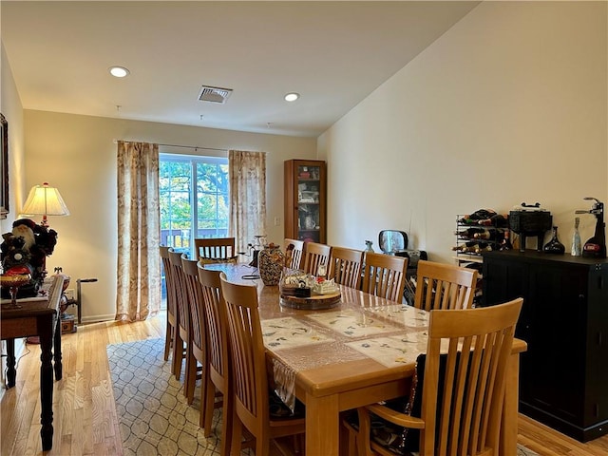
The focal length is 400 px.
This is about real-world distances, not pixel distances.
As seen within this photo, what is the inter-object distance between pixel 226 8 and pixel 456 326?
2.68 m

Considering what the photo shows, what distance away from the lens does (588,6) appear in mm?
2504

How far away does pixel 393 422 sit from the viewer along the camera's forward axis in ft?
4.11

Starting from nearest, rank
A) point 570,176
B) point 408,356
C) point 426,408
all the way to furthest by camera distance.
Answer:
point 426,408 < point 408,356 < point 570,176

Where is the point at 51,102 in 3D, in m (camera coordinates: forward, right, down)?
(4.01, -2.56, -1.28)

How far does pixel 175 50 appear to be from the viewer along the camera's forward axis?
3.26m

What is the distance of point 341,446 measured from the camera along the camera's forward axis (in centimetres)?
195

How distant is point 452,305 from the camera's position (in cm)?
201

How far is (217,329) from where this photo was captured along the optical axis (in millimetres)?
1956

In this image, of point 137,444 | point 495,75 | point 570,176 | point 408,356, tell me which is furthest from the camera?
point 495,75

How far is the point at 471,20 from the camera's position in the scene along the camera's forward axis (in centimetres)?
330

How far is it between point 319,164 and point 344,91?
1.29 m

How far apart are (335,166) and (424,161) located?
1.69 meters

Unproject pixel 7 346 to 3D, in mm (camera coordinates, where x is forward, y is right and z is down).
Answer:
(2949, -2212, 881)

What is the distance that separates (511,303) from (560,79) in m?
2.16

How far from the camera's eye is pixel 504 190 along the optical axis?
3.12 meters

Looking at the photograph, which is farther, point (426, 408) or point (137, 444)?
point (137, 444)

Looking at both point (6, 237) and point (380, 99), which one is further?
point (380, 99)

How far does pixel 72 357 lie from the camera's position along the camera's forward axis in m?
3.48

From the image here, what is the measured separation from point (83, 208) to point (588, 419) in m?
4.81

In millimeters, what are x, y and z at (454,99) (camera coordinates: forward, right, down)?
(3533, 1344, -1149)

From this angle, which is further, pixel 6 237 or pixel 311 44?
pixel 311 44

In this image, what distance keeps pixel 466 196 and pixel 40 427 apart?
11.6 ft
